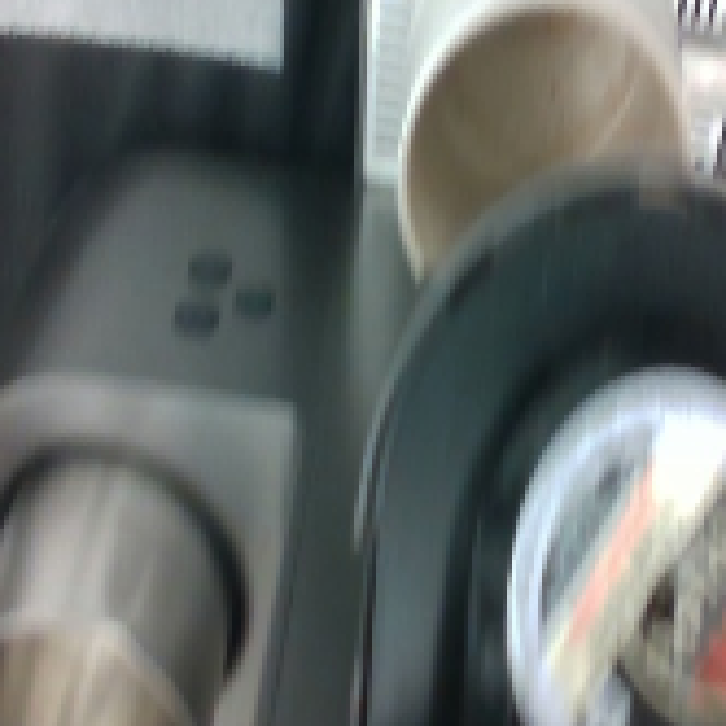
the point at <229, 557> distance from viewpoint	39 cm
range the point at <229, 715> to the point at <225, 553>	6 cm
depth of the point at <238, 233>	43 cm
the point at <181, 59> distance from the point at <247, 640>	17 cm
viewer distance to the point at <41, 360>	38 cm
